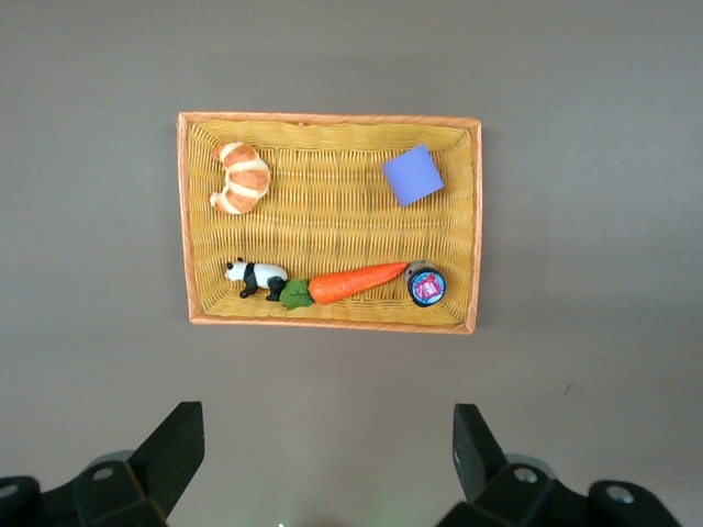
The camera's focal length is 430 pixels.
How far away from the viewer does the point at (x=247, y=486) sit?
69.0 cm

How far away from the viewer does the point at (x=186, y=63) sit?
60.2 cm

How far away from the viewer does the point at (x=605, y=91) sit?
58.7 cm

